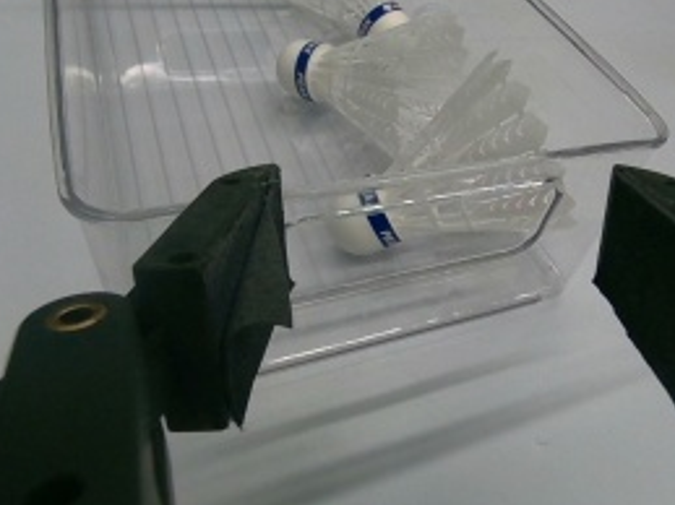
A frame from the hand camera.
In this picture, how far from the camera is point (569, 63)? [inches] Around 7.4 inches.
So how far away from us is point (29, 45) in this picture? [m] The depth is 0.276 metres.
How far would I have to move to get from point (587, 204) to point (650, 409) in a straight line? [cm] I'd say 7.8 centimetres.
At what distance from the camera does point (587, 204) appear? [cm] Roughly 16.4 centimetres from the viewpoint.
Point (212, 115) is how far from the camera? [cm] Depth: 25.7 centimetres.
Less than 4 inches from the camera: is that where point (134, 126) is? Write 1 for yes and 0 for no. 0
